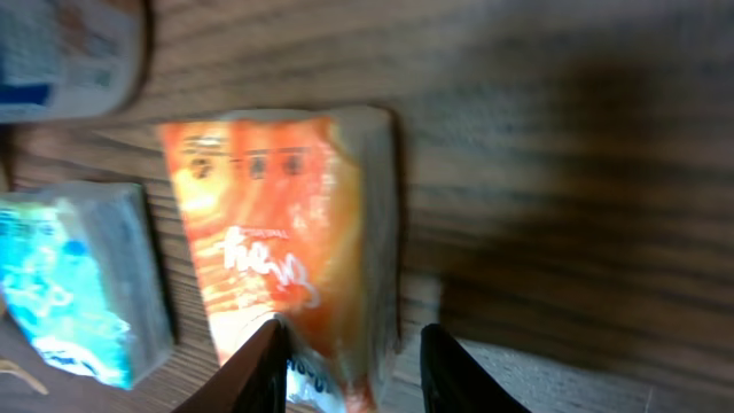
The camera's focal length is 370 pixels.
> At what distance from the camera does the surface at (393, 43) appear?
~0.086m
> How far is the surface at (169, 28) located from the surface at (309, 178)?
~0.077m
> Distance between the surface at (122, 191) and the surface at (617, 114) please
~0.149m
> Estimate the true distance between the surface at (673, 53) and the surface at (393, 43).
~0.054m
